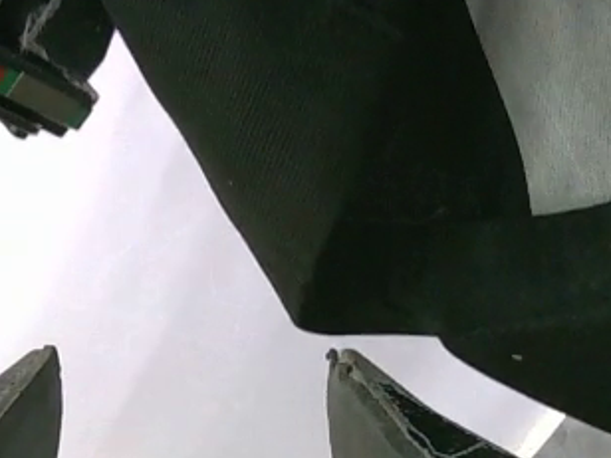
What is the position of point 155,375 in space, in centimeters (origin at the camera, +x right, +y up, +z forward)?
(-12.5, -12.3, 63.2)

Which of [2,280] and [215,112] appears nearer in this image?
[215,112]

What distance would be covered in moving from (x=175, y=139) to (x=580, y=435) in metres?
0.364

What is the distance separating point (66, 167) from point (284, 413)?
0.274 metres

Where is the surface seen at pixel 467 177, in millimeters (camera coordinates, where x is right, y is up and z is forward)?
(32, 10, 163)

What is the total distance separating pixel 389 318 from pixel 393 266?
12mm

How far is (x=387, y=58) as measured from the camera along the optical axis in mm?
151

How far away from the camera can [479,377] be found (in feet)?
2.175

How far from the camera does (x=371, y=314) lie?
0.173 metres

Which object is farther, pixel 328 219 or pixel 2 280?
pixel 2 280

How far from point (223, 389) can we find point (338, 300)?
1.608 feet

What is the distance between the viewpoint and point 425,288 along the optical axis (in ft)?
0.546

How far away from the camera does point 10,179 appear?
0.573 m

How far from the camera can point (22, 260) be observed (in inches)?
23.25

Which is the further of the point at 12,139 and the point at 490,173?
the point at 12,139

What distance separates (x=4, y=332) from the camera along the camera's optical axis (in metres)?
0.603

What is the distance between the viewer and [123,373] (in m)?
0.627
